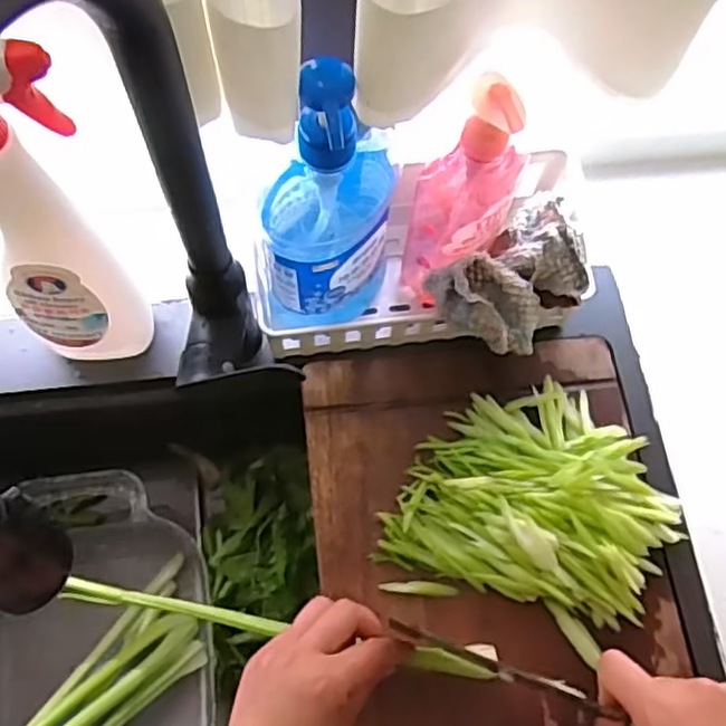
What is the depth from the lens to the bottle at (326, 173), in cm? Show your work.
Edge pixels: (340, 59), (303, 315)
Actual span across the view ≈ 18.0 cm
Span in the image = √((340 - 303)² + (315 - 59)²) = 259 px
Focal length ≈ 730 px
Distance from the camera = focal length × actual span / span in the image = 730 × 18.0 / 259 = 50.7 cm
